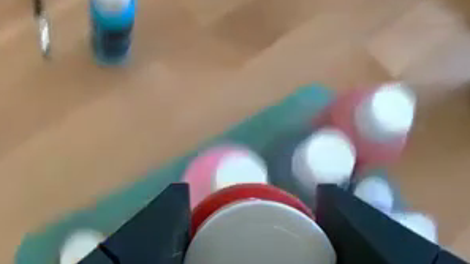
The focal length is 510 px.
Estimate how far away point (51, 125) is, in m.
0.407
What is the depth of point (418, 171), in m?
0.458
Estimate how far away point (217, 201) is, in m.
0.099
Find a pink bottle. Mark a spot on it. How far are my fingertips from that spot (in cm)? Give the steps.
Where the fingertips would meet: at (250, 207), depth ≈ 11.0 cm
Pink bottle: at (372, 113), depth ≈ 28.1 cm
Forward = object depth - fingertip depth = 28.1 - 11.0 = 17.1 cm
Right of the fingertips ≈ 8.3 cm
Down from the fingertips ≈ -2.1 cm
Distance = sqrt(forward^2 + right^2 + down^2) = sqrt(17.1^2 + 8.3^2 + (-2.1)^2) = 19.1 cm
